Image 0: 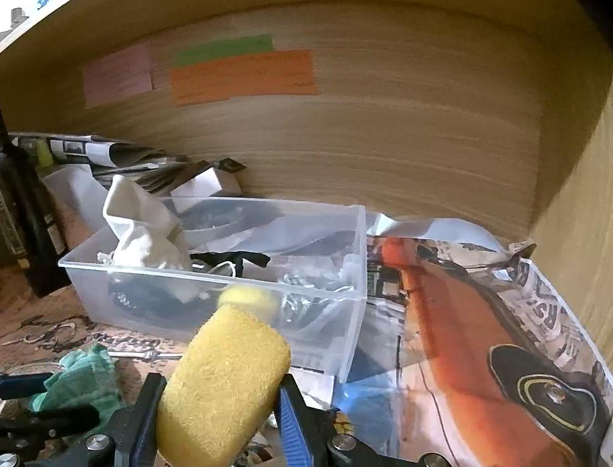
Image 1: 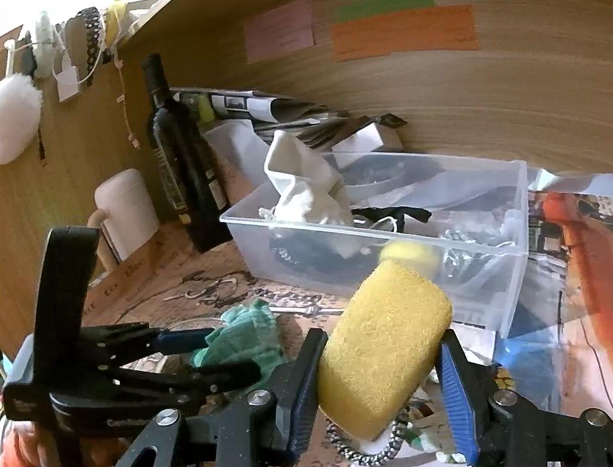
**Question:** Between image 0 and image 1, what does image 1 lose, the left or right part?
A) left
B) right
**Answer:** B)

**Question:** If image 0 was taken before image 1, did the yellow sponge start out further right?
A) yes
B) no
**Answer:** B)

